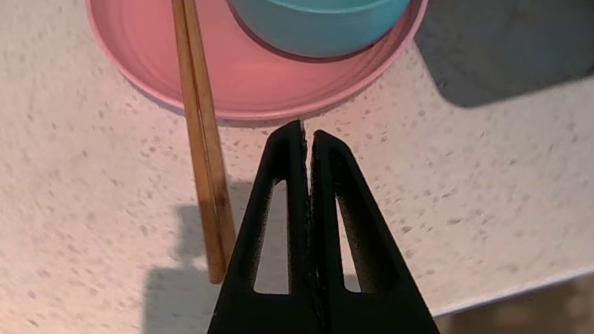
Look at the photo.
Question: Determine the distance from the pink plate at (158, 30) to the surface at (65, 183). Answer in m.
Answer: 0.104 m.

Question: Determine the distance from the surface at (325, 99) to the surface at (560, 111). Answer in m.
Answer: 0.127 m.

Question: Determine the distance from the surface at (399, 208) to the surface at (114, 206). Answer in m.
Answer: 0.148 m.

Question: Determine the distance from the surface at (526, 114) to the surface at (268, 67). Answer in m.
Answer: 0.141 m.

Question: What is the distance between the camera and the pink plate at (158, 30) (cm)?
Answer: 29.5 cm.

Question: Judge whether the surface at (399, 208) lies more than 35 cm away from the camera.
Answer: No.

